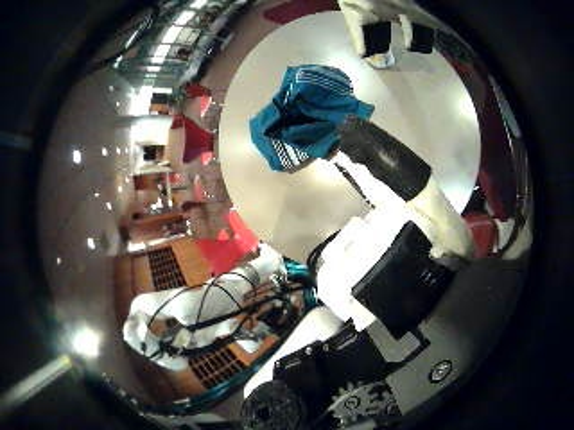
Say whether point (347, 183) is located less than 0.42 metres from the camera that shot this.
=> yep
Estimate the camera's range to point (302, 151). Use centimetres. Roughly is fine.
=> 31 centimetres
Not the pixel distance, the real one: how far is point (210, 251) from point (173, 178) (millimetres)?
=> 3222 millimetres
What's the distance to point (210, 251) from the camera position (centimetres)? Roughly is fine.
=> 110 centimetres
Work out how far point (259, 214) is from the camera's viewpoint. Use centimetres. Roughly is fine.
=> 50 centimetres
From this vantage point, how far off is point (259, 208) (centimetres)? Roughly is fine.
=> 50 centimetres
